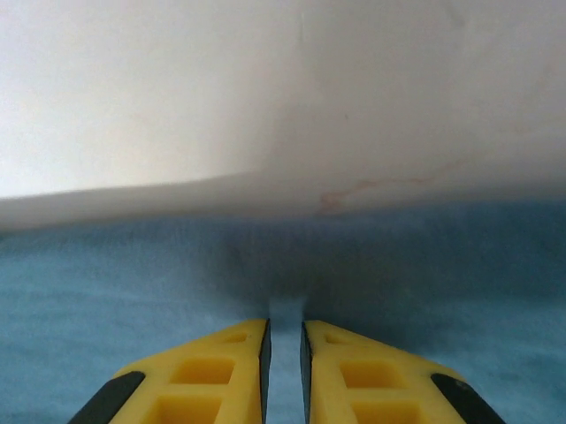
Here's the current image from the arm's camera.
Q: the depth at the spot at pixel [198, 133]?
A: 0.080 m
Q: Quick one: depth of the spot at pixel [243, 343]?
A: 0.076 m
Q: Find the distance between the spot at pixel [198, 133] and the spot at pixel [243, 343].
A: 0.048 m
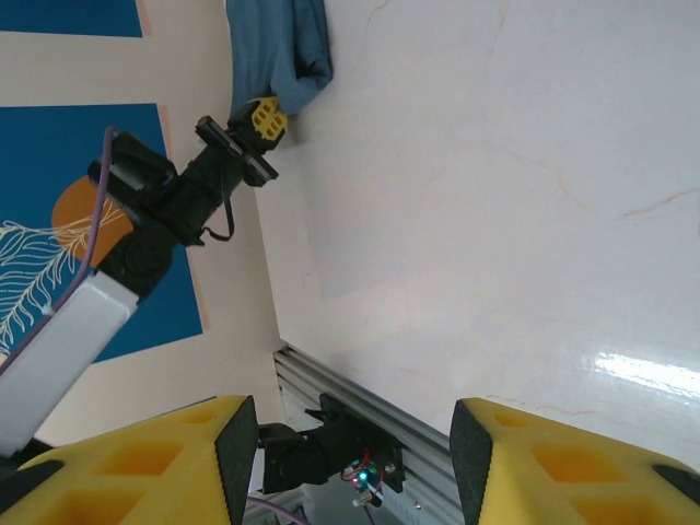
Q: the depth at the spot at pixel [126, 448]?
A: 0.070 m
Q: Quick one: depth of the spot at pixel [210, 299]?
A: 0.791 m
Q: Find the distance between the spot at pixel [493, 357] and the spot at pixel [537, 342].
A: 0.048 m
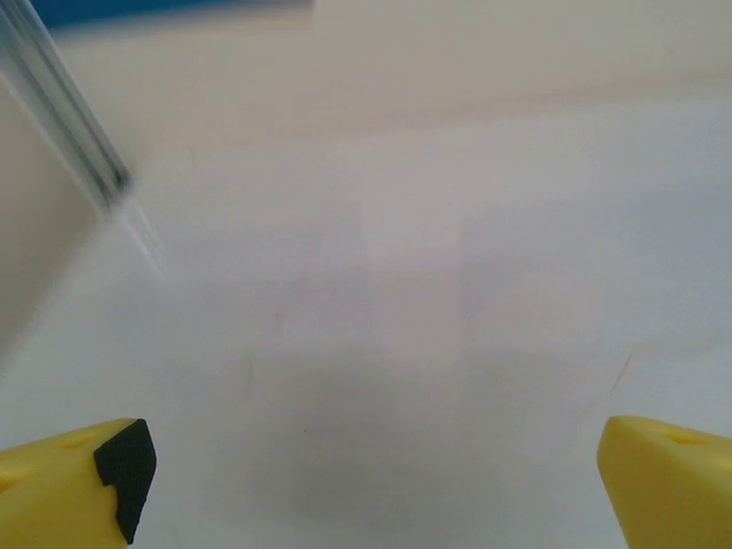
Q: the depth at the spot at pixel [331, 251]?
A: 0.341 m
Q: Quick one: depth of the spot at pixel [697, 407]?
A: 0.217 m
Q: Find the distance between the spot at pixel [331, 251] and the spot at pixel [88, 106].
A: 0.328 m
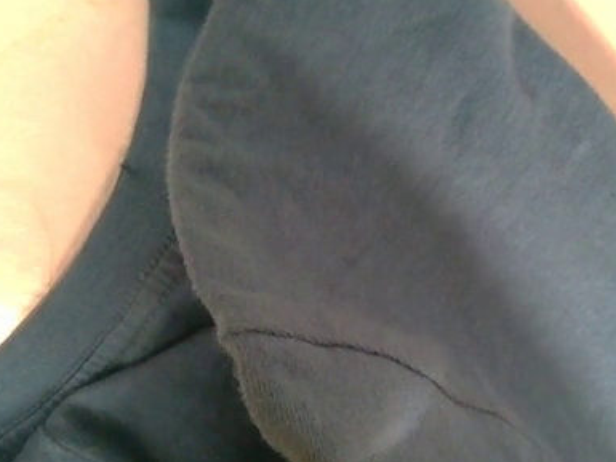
Q: the depth at the spot at pixel [413, 264]?
A: 0.151 m
Q: Quick one: depth of the spot at pixel [10, 326]?
A: 0.160 m
Q: Find the distance between the spot at pixel [10, 326] and the spot at pixel [362, 63].
A: 0.108 m
